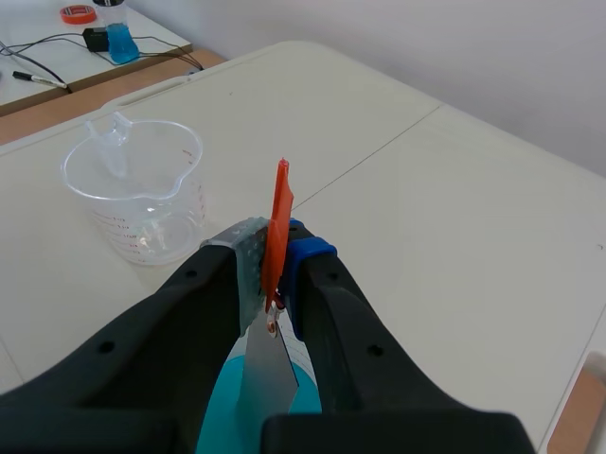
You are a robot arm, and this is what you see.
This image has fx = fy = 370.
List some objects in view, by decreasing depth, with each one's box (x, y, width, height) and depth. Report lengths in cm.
1. black power adapter: [82, 27, 27, 25]; 94.0 cm
2. bottle with blue liquid: [94, 0, 45, 64]; 92.4 cm
3. clear plastic measuring cup: [62, 113, 143, 152]; 31.5 cm

